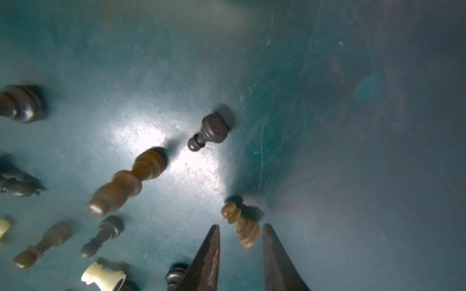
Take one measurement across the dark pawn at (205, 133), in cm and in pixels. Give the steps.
True span: about 2.6 cm
Opposite edges: (187, 146), (225, 121)
Apparent span = sqrt((225 - 187)^2 + (146 - 121)^2) = 45 px
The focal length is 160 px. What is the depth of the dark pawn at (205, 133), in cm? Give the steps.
Depth = focal length * true span / apparent span = 160 * 2.6 / 45 = 9.2 cm
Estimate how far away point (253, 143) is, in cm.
10.2
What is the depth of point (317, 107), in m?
0.09
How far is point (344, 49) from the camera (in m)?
0.08
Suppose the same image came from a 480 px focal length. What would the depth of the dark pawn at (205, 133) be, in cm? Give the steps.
Depth = focal length * true span / apparent span = 480 * 2.6 / 45 = 27.7 cm
